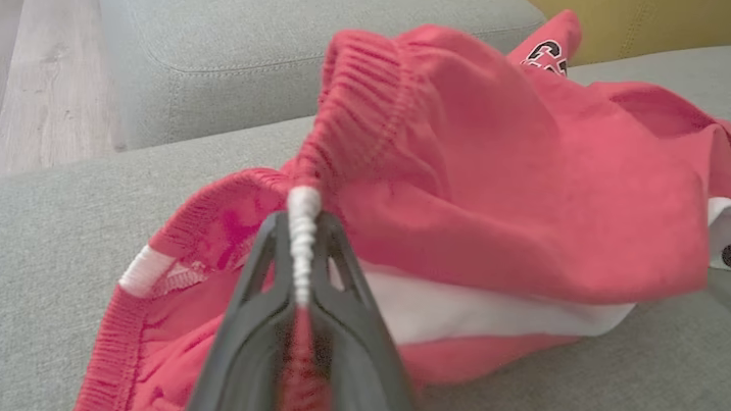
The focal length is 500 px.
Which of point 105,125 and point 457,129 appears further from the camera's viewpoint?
point 105,125

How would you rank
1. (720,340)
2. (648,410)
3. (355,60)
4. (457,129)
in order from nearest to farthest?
(355,60) → (457,129) → (648,410) → (720,340)

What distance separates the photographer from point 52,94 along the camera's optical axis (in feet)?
3.510

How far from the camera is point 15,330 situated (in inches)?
7.46

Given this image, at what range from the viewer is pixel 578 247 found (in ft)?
0.508

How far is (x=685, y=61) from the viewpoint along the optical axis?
50.9 cm

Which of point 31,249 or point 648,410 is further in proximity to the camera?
point 31,249

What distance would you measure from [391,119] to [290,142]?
23.8 cm

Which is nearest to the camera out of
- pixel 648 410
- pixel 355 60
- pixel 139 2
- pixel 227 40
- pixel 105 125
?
pixel 355 60

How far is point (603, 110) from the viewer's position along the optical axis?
0.700ft

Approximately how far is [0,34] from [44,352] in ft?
5.253

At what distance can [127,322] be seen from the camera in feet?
0.569

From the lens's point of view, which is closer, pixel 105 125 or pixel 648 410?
pixel 648 410

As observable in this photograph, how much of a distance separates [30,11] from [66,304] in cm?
173.8

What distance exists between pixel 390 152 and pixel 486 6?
0.628 m

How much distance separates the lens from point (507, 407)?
0.185 m

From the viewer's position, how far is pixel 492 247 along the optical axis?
118mm

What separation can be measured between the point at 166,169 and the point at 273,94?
0.801 ft

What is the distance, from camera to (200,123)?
0.500 m

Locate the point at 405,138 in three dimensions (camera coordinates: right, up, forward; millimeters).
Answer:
(8, 14, 107)

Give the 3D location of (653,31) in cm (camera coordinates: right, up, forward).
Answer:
(37.0, 22.6, 67.8)

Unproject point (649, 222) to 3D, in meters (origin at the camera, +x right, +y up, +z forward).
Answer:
(0.092, -0.005, 0.174)
